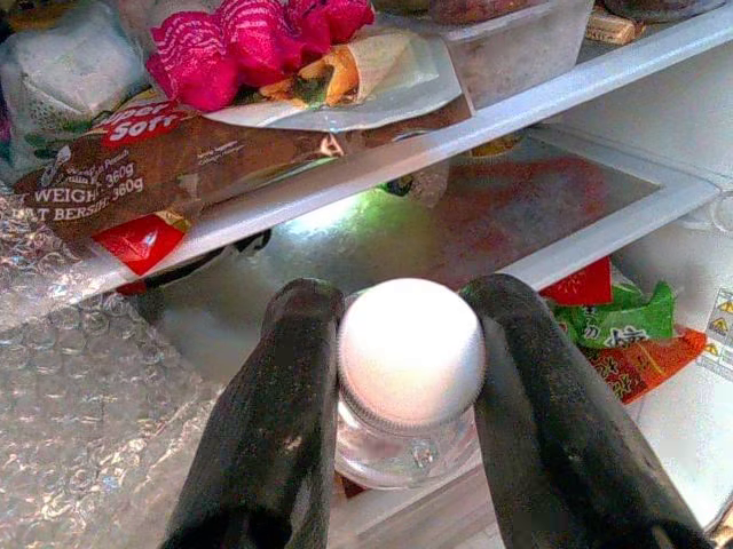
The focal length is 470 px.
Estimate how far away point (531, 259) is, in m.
0.41
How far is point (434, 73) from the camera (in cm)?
20.1
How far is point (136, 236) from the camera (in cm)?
20.4
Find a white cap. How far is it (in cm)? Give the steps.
Pixel: (410, 337)
Opposite edges: (412, 279), (412, 431)
Size in pixels = 431 - 279 = 152 px
Actual size ≈ 2.7 cm
Depth = focal length * actual size / size in pixels = 470 * 2.7 / 152 = 8.3 cm
